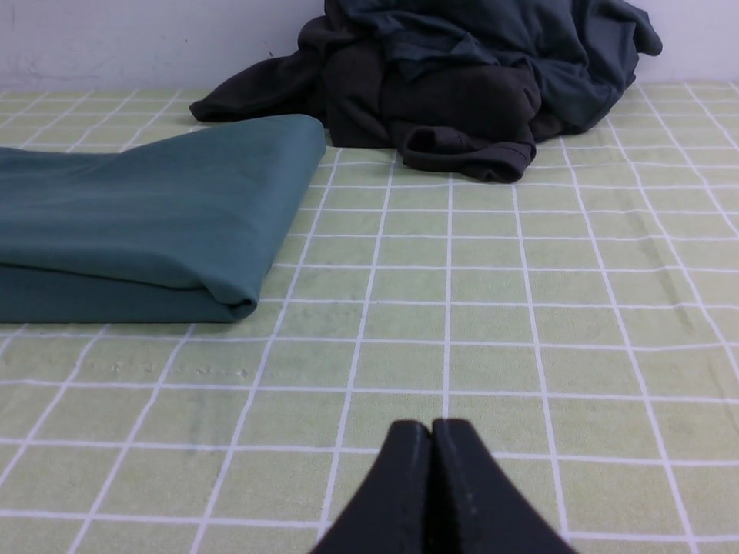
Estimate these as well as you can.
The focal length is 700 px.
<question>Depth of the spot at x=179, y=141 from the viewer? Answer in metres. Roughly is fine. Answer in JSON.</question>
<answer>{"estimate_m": 0.57}</answer>
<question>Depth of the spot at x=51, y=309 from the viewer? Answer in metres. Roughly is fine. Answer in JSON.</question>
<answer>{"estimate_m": 0.42}</answer>
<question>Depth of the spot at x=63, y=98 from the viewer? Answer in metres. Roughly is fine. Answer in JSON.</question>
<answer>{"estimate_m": 0.77}</answer>
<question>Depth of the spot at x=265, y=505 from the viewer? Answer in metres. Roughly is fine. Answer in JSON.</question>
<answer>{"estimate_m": 0.30}</answer>
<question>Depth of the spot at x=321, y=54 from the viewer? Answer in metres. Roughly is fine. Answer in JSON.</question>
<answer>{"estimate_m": 0.62}</answer>
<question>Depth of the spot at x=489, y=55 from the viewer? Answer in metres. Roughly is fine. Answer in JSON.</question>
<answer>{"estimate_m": 0.58}</answer>
